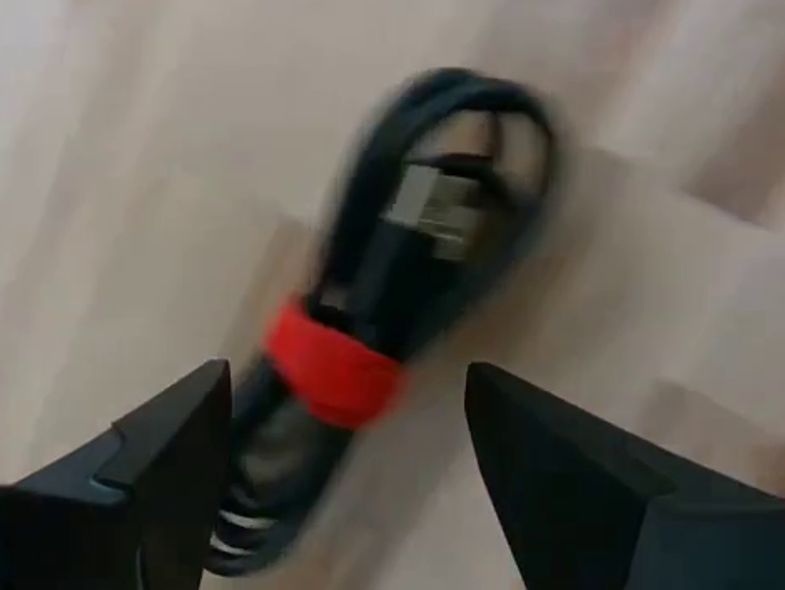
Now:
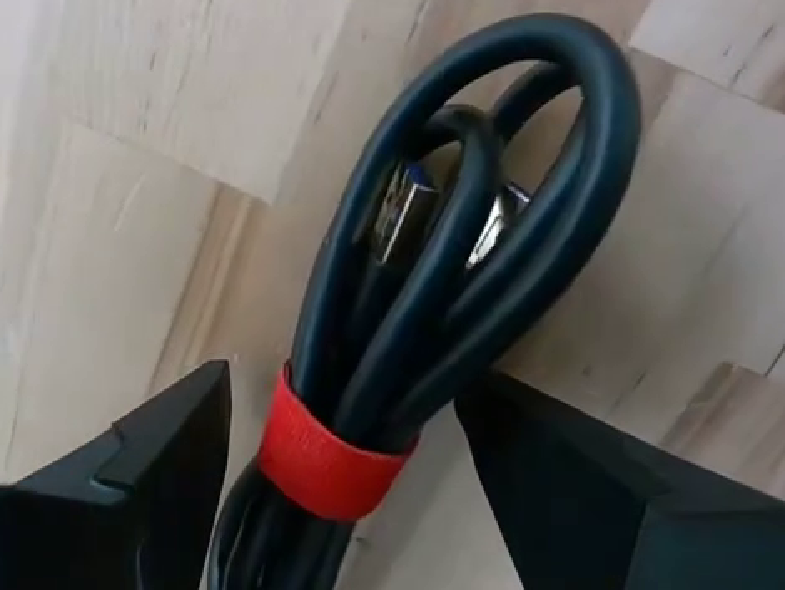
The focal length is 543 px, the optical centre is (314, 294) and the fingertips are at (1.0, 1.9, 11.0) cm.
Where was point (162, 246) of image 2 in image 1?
[234, 260]
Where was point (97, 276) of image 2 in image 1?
[178, 281]
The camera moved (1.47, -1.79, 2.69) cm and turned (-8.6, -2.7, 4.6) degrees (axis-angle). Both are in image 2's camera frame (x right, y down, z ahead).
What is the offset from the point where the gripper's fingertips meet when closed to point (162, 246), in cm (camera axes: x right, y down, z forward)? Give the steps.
In image 1: (234, 260)
Lens distortion: small
Without the rotation = (234, 260) rotated by (8.6, 2.7, -4.6) degrees = (253, 183)
Parallax in x = 253 − 162 = 91 px
Pixels from centre = 253 − 314 = -61 px
Depth = (focal length × move right − pixels from centre × move ahead) / parallax = (543 × 1.47 − (-61) × 2.69) / 91 = (798.21 − (-164.09)) / 91 = 962.3 / 91 = 10.6 cm
Right of the camera = (x − centre x) × depth / focal length = (162 − 314) × 10.6 / 543 = -3.0 cm
Down from the camera = (y − centre y) × depth / focal length = (246 − 294) × 10.6 / 543 = -0.9 cm
Offset = (right, down, depth) − fingertips = (-3.0, -0.9, 10.6) − (1.0, 1.9, 11.0) = (-4.0, -2.8, -0.4) cm
Between the fingers? no
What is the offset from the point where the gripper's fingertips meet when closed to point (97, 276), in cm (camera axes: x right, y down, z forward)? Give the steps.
In image 1: (178, 281)
Lens distortion: small
Without the rotation = (178, 281) rotated by (8.6, 2.7, -4.6) degrees = (199, 209)
Parallax in x = 199 − 97 = 102 px
Pixels from centre = 199 − 314 = -115 px
Depth = (focal length × move right − pixels from centre × move ahead) / parallax = (543 × 1.47 − (-115) × 2.69) / 102 = (798.21 − (-309.35)) / 102 = 1107.56 / 102 = 10.9 cm
Right of the camera = (x − centre x) × depth / focal length = (97 − 314) × 10.9 / 543 = -4.4 cm
Down from the camera = (y − centre y) × depth / focal length = (276 − 294) × 10.9 / 543 = -0.4 cm
Offset = (right, down, depth) − fingertips = (-4.4, -0.4, 10.9) − (1.0, 1.9, 11.0) = (-5.4, -2.3, -0.1) cm
Between the fingers? no
